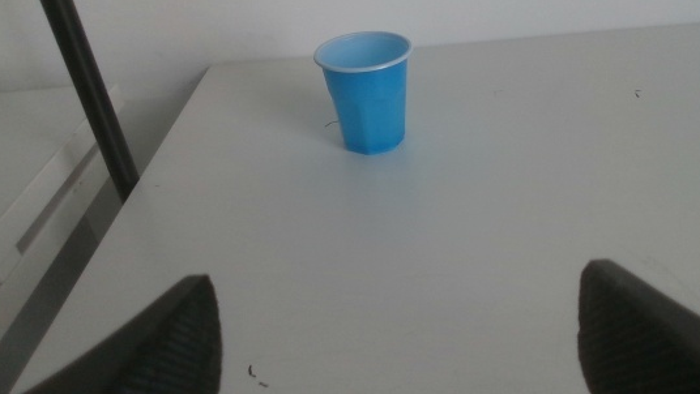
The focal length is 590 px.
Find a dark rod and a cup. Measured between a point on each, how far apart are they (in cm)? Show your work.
Dark rod: pixel (80, 55), depth ≈ 42.3 cm
Cup: pixel (365, 90), depth ≈ 41.5 cm
Gap in the image plane ≈ 20.5 cm
Depth gap = 42.3 − 41.5 = 0.8 cm
Straight-line distance = √(gap in the image plane² + depth gap²) = √(20.5² + 0.8²) = 20.5 cm
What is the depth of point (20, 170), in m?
0.482
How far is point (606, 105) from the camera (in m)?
0.485
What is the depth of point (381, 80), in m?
0.414
